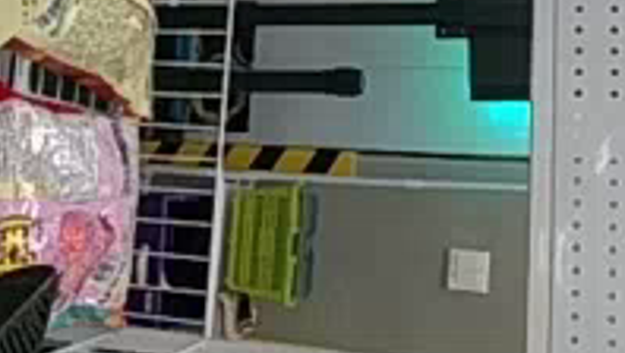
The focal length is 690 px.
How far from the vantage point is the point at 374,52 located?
2270mm

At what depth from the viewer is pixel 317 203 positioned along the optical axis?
2.12 meters

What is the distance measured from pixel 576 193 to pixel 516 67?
107.4cm

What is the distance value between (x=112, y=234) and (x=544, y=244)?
0.31m

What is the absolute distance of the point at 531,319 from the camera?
500 mm

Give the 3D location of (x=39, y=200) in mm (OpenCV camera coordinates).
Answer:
(-162, 13, 412)

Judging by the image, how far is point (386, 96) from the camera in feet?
7.39

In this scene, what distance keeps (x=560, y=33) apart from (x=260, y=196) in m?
1.55

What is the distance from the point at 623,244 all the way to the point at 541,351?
9.5 cm

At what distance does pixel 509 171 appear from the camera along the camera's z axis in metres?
2.16

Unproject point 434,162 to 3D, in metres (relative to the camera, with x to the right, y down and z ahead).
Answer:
(0.398, -0.051, 2.246)

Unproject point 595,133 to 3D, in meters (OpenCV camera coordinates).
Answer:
(0.205, -0.031, 0.493)

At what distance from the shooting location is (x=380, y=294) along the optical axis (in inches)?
86.76

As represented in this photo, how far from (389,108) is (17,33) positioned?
1924 millimetres

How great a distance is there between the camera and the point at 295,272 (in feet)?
6.54

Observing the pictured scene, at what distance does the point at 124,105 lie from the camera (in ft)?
1.77

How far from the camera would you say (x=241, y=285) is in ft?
6.56

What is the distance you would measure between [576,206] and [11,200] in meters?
0.37
